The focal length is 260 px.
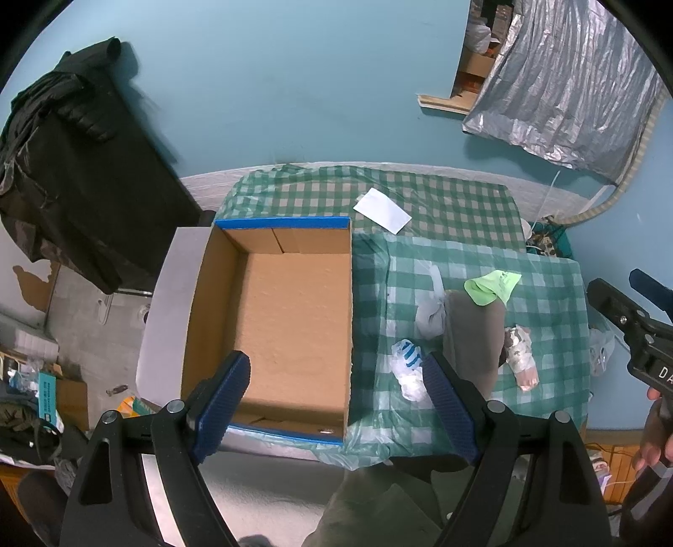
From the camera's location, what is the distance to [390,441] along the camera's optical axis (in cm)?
34.0

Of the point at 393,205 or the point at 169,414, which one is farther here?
the point at 393,205

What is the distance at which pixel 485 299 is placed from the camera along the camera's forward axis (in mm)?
363

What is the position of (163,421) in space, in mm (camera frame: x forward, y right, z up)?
(61, -56, -45)

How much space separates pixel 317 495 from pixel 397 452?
0.474 meters

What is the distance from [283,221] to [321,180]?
656mm

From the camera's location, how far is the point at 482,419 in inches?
2.60

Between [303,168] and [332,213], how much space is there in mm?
238

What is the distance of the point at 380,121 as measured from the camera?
2.434ft

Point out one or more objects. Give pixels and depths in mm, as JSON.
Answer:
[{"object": "cardboard box", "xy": [290, 319], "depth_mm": 430}]

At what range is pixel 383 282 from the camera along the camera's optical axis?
44.5cm

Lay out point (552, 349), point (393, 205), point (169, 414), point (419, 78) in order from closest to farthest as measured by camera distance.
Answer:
point (169, 414) < point (552, 349) < point (419, 78) < point (393, 205)

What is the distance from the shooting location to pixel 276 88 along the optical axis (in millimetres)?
626

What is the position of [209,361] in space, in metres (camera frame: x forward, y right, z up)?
(0.381, -0.210, -0.131)

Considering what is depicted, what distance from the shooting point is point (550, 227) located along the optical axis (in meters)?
1.089

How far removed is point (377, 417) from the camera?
1.178 feet

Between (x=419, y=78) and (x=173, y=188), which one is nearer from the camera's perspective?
(x=419, y=78)

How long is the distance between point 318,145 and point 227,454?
50.91 inches
